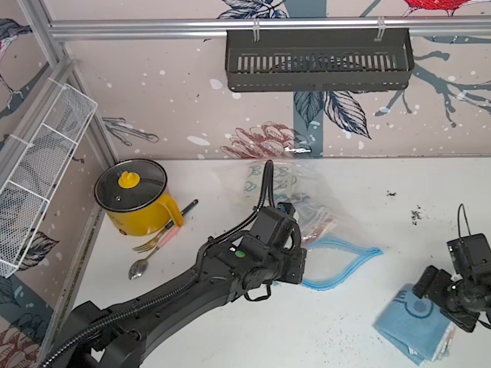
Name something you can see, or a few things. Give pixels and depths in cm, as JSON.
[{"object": "black wire shelf basket", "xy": [259, 60], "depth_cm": 95.6}, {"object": "yellow pot with lid", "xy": [136, 199], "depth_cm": 98.3}, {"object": "metal spoon", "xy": [138, 268], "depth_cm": 100.9}, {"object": "pink handled fork", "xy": [143, 259], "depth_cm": 101.7}]
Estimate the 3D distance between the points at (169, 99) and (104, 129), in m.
0.220
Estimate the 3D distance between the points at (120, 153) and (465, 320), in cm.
102.9
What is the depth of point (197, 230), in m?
1.077
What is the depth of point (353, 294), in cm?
98.1
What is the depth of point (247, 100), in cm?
113.2
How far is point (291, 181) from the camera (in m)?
1.141
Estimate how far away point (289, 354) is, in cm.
87.1
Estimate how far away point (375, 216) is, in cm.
110.8
